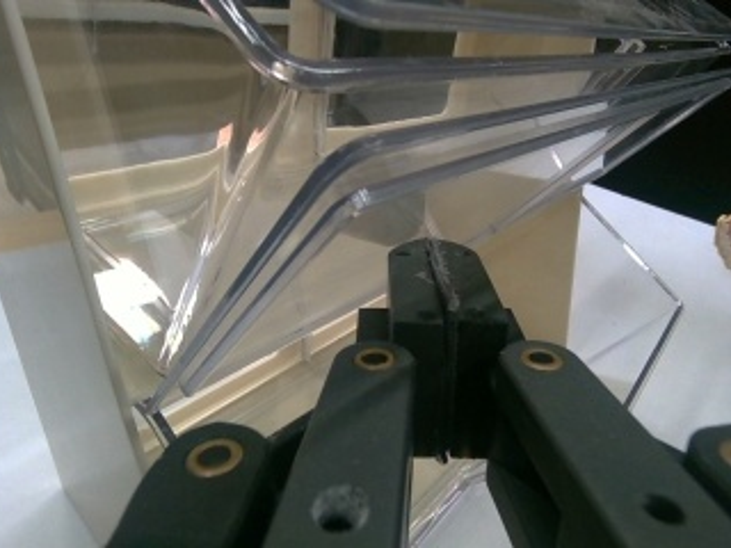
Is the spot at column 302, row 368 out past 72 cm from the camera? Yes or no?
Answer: no
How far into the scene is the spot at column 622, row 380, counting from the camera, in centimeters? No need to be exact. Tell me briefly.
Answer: 33 cm or so.
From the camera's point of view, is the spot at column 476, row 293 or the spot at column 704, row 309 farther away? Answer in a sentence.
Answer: The spot at column 704, row 309 is deeper.
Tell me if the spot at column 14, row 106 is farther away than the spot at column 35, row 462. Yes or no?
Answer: no
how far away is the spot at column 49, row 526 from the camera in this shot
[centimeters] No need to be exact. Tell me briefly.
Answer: Roughly 21 cm from the viewpoint.
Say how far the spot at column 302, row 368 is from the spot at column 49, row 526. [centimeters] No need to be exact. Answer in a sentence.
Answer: I get 14 cm.
